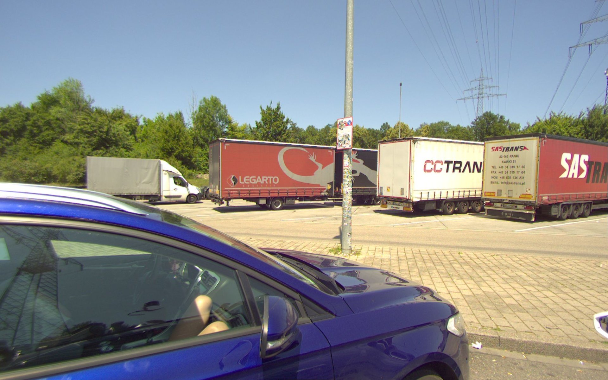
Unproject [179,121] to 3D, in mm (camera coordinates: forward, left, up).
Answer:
(43047, 17545, 9361)

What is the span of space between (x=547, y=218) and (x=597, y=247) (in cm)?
834

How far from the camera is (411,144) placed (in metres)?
15.8

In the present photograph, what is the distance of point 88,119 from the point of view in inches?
1389

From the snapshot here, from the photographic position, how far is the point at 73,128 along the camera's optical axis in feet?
118

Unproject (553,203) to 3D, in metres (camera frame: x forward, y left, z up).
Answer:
(15.34, -12.16, -0.54)

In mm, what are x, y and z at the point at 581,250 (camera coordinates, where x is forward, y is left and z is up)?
(7606, -6717, -1373)

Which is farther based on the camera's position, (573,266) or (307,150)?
(307,150)

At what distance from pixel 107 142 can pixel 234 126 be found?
15.1 meters

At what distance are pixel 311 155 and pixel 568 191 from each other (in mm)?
14032

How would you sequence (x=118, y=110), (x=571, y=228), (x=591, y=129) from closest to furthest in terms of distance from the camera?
(x=571, y=228) → (x=591, y=129) → (x=118, y=110)

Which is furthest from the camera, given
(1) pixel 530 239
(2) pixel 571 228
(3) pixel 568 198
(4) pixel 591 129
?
(4) pixel 591 129

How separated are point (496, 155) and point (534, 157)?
175 centimetres

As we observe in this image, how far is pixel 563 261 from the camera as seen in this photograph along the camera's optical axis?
599 cm

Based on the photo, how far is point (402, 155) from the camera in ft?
53.0

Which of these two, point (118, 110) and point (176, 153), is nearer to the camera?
point (176, 153)

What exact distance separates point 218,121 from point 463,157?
31914 millimetres

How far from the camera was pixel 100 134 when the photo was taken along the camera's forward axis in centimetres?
3605

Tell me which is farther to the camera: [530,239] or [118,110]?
[118,110]

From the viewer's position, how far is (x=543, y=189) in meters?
14.7

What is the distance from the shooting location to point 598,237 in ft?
33.7

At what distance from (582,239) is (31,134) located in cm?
5166

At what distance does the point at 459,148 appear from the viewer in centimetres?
1769
